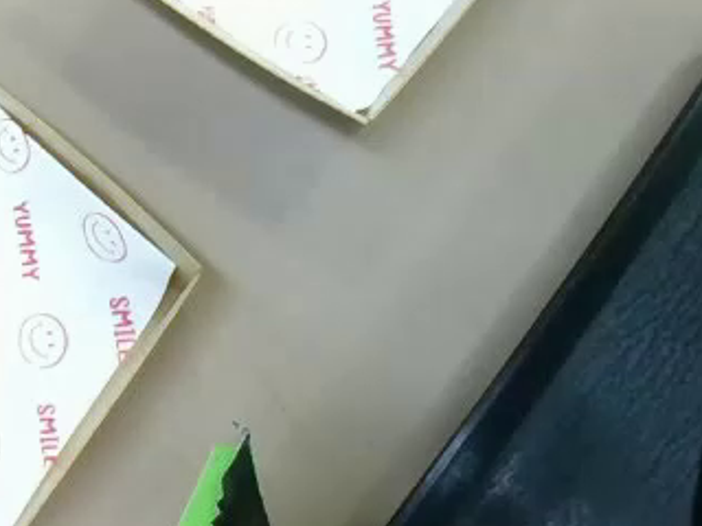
How distant is pixel (x=185, y=321) from pixel (x=218, y=110)?
[A] 0.071 m
[B] 0.137 m
Answer: A
How distant is pixel (x=556, y=410) from pixel (x=275, y=336)?
[A] 0.055 m
[B] 0.033 m
[C] 0.092 m
Answer: C
How distant is pixel (x=672, y=463) from pixel (x=553, y=119)?
[A] 0.070 m
[B] 0.122 m
Answer: B
Checking: how far is pixel (x=218, y=110) from my camera right now?
[A] 0.508 m
[B] 0.263 m
Answer: B
Guess how far pixel (x=470, y=167) is from the lens.
[A] 0.411 m
[B] 0.259 m
Answer: B
Say whether pixel (x=185, y=321) is located less than 0.5 m from the camera that shot this.
[A] No
[B] Yes
Answer: B
